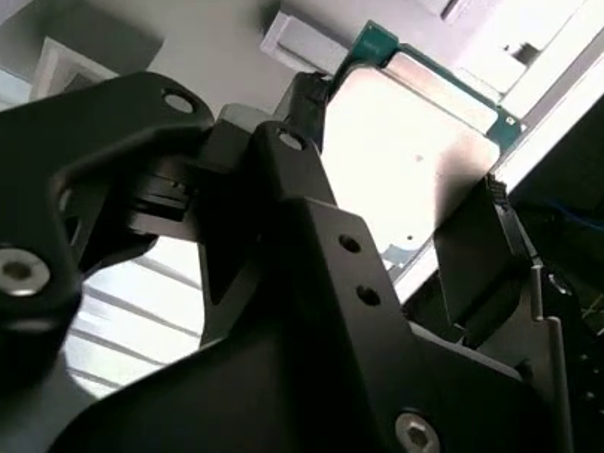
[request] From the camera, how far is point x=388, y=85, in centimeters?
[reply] 13.8
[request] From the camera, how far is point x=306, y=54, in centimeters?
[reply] 23.8
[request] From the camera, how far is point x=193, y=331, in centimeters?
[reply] 37.1
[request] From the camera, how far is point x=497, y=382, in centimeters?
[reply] 9.2
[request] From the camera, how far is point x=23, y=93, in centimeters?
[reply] 27.8
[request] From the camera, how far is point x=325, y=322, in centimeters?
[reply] 7.7
